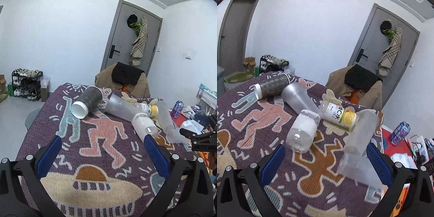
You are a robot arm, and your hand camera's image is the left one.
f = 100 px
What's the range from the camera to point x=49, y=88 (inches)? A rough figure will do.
66 inches
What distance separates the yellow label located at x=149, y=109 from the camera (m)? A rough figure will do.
0.46 meters
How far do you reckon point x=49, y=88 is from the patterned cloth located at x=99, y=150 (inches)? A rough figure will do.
73 inches
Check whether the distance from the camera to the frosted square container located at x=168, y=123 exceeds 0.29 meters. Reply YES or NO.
YES
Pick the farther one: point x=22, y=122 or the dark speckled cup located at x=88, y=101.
Point x=22, y=122
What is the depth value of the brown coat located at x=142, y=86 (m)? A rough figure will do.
0.94 meters
